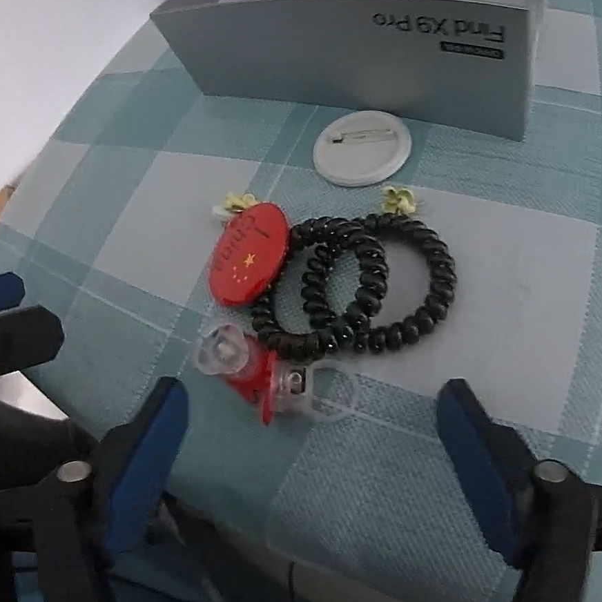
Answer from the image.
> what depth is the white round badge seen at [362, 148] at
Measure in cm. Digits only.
17.3
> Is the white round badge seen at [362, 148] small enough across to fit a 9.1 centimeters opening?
yes
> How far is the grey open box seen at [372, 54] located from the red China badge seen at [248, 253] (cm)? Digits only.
9.1
